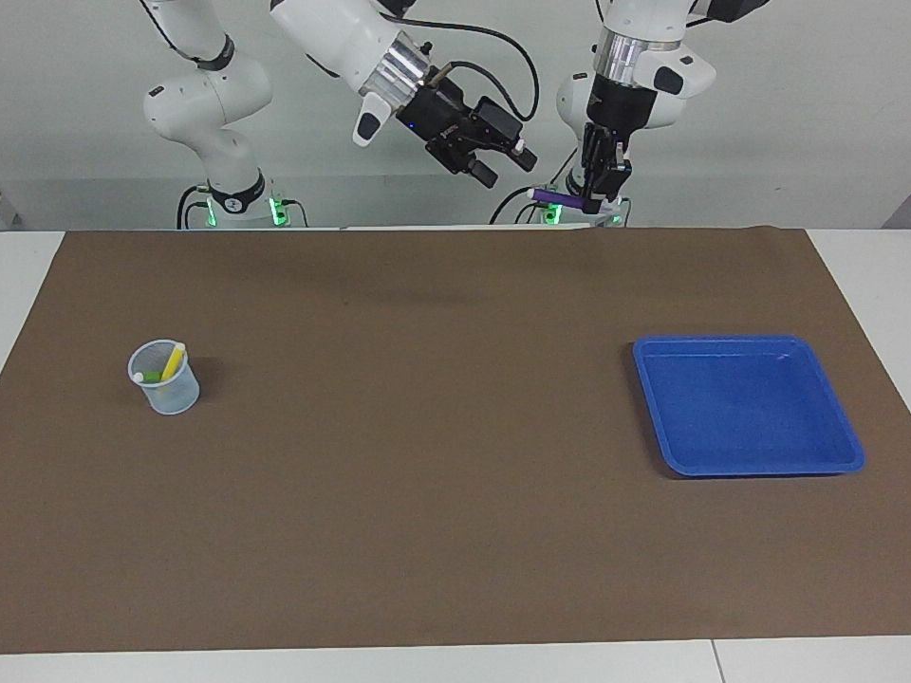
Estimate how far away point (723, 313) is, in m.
1.129
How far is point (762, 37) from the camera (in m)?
1.576
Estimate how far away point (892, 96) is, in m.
1.750
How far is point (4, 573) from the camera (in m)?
0.829
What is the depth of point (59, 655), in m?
0.771
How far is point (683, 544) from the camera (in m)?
0.865
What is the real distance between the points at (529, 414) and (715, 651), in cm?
41.9
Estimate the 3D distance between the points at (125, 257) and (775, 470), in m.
1.247
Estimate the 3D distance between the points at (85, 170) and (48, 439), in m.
1.203
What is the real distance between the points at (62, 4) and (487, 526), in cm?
158.2
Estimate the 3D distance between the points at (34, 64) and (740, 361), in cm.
184.9
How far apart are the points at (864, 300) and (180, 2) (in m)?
1.383
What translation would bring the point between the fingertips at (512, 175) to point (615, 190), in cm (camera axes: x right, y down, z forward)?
12.2, 2.9, -3.4
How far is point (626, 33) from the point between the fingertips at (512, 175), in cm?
20.5
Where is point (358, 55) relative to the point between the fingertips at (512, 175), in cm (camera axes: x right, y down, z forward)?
-18.9, -9.9, -11.6
